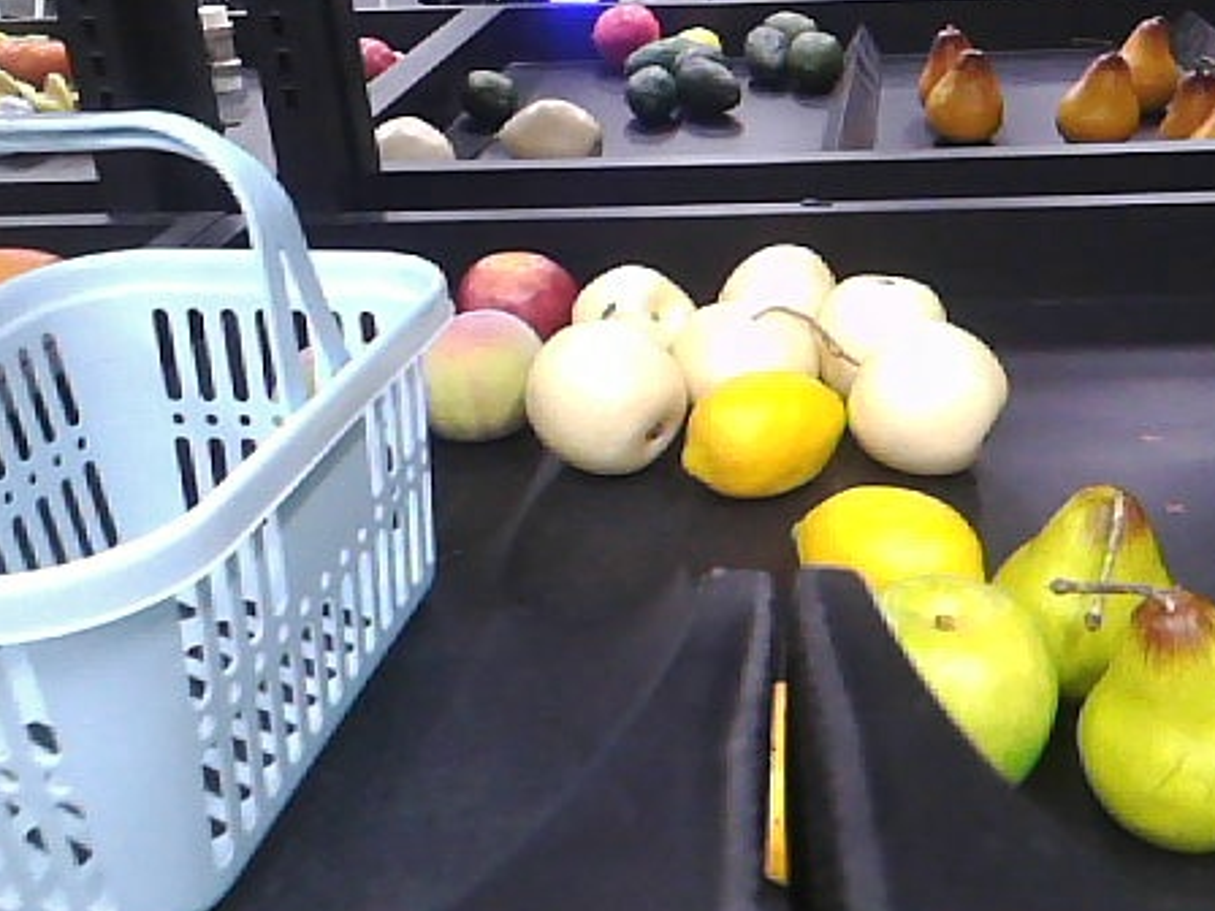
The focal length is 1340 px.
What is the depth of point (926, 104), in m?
1.376
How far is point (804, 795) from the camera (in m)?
0.101
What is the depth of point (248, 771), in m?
0.461
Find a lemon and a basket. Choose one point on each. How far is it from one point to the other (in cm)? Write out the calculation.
Lemon: pixel (763, 432), depth ≈ 67.5 cm
Basket: pixel (131, 459), depth ≈ 63.9 cm
Offset in the image plane ≈ 29.7 cm
Depth offset = 67.5 − 63.9 = 3.6 cm
Total distance = √(offset in the image plane² + depth offset²) = √(29.7² + 3.6²) = 29.9 cm
